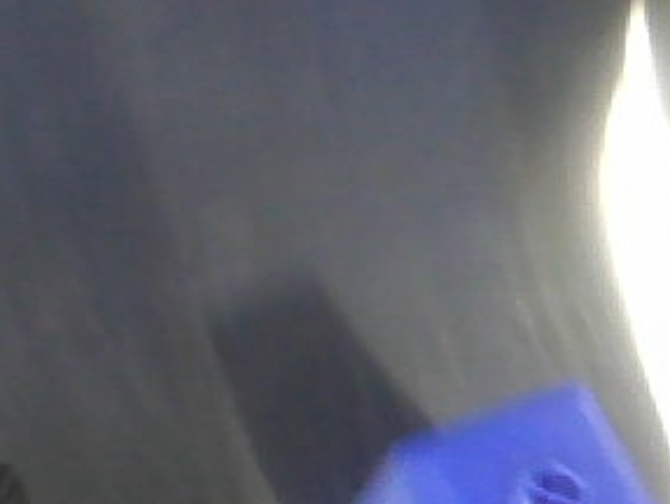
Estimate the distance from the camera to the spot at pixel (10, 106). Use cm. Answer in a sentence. The spot at pixel (10, 106) is at a depth of 32.1 centimeters.
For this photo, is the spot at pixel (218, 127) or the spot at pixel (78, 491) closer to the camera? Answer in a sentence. From the camera's viewpoint, the closer of the spot at pixel (218, 127) and the spot at pixel (78, 491) is the spot at pixel (78, 491).
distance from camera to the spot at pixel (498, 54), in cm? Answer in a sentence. Relative to the camera, the spot at pixel (498, 54) sits at a depth of 36.3 centimeters.
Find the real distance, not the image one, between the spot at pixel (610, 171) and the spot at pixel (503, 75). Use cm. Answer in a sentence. The distance of the spot at pixel (610, 171) from the spot at pixel (503, 75) is about 4.5 centimeters.
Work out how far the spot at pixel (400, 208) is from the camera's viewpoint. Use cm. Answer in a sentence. Along the camera's viewing axis, the spot at pixel (400, 208) is 32.3 centimeters out.
